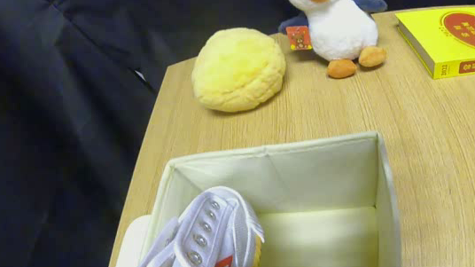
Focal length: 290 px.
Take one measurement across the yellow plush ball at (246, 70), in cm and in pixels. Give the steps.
True size ≈ 14.1 cm
Endpoints: (192, 70), (284, 70)
Size in pixels = 284 − 192 = 92 px
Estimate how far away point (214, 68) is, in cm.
41.5
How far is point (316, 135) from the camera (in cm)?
38.4
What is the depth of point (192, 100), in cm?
56.2
